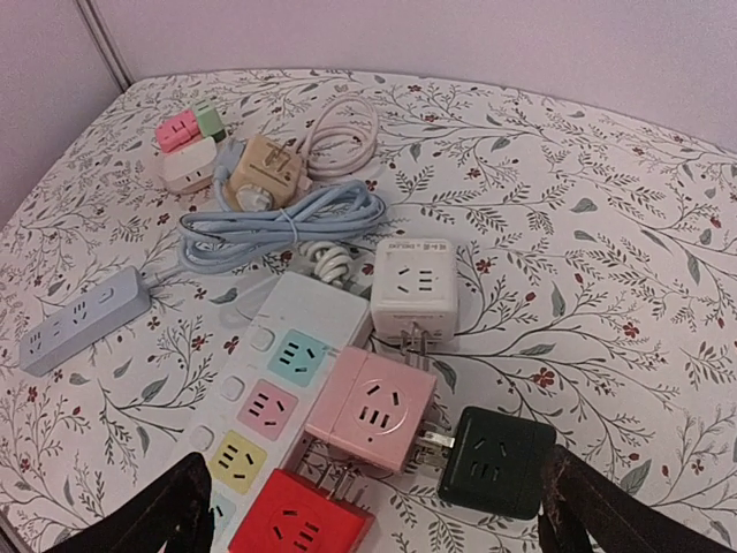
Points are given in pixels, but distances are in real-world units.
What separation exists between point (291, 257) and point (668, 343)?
1.112 feet

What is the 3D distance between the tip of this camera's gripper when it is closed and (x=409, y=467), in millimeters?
169

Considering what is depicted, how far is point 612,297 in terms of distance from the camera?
0.29m

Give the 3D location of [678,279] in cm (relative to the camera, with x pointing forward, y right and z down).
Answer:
(28.7, 28.7, 0.4)

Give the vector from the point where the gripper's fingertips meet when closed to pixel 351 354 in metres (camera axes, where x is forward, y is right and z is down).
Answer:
(0.135, -0.012, -0.006)

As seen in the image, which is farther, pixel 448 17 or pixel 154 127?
pixel 154 127

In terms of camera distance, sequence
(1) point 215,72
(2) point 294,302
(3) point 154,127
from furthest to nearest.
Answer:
(1) point 215,72 > (3) point 154,127 > (2) point 294,302

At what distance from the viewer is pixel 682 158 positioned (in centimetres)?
37.0

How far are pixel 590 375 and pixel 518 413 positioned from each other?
65mm

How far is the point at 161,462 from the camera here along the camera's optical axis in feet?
0.84

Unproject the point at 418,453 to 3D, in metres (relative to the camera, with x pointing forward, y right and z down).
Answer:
(0.244, 0.033, 0.120)

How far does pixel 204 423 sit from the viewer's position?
242 millimetres

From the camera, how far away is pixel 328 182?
15.70 inches

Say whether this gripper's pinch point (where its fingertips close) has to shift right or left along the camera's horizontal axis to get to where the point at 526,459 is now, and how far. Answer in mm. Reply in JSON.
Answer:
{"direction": "right", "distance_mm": 83}

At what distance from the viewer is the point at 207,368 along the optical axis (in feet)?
0.98

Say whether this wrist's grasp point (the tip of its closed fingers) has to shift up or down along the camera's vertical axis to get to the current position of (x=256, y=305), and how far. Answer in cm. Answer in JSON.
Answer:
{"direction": "up", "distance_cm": 2.6}

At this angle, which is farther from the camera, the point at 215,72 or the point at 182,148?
the point at 215,72

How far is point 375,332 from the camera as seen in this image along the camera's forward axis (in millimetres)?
299

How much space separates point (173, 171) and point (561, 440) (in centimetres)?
43.6

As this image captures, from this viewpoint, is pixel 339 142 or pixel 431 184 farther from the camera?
pixel 339 142

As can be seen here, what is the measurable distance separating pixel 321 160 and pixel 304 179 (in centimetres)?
6.9

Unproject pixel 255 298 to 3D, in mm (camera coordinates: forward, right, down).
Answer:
(329, -99, 21)

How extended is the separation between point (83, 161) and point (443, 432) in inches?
26.07

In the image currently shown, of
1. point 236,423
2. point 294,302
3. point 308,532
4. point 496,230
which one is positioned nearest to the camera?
point 308,532

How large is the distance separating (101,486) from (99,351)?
13.2 cm

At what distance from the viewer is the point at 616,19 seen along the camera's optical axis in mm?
327

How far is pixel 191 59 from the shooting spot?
595 mm
